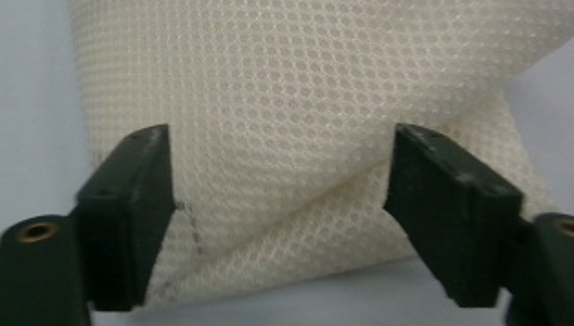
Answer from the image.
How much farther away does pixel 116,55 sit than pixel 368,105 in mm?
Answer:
39
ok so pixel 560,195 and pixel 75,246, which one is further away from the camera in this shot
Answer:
pixel 560,195
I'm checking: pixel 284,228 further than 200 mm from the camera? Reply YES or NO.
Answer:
NO
